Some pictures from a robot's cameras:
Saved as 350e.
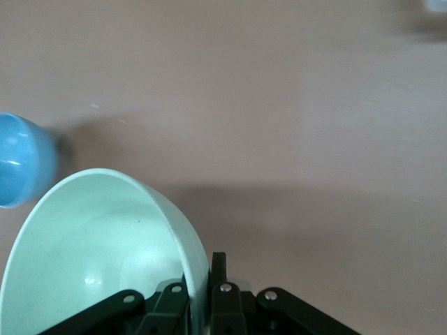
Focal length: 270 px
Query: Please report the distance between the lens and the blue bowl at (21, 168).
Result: ~40.0 centimetres
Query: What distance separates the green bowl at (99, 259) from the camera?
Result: ~18.9 centimetres
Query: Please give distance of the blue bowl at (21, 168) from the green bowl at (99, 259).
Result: ~30.9 centimetres
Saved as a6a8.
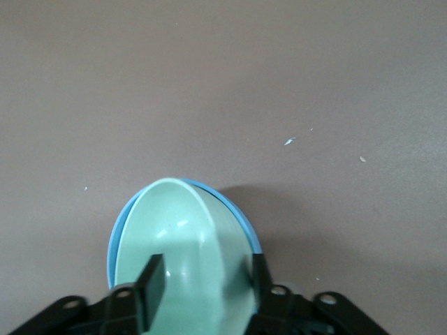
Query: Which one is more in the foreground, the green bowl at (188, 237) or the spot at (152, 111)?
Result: the green bowl at (188, 237)
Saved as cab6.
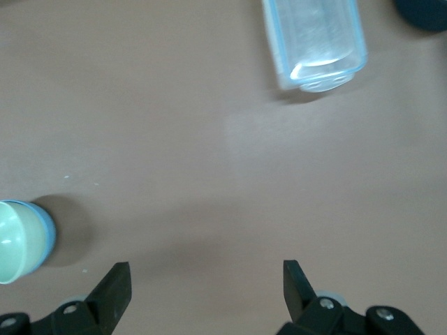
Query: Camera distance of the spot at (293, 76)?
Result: ~42.9 centimetres
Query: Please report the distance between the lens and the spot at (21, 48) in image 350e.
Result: ~45.0 centimetres
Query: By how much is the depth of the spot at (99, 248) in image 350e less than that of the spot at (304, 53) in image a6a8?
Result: 4.1 centimetres
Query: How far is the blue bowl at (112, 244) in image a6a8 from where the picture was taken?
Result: ~20.6 centimetres
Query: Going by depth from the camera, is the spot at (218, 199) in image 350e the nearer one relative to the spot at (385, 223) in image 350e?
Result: nope
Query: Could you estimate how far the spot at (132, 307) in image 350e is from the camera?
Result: ~10.4 centimetres
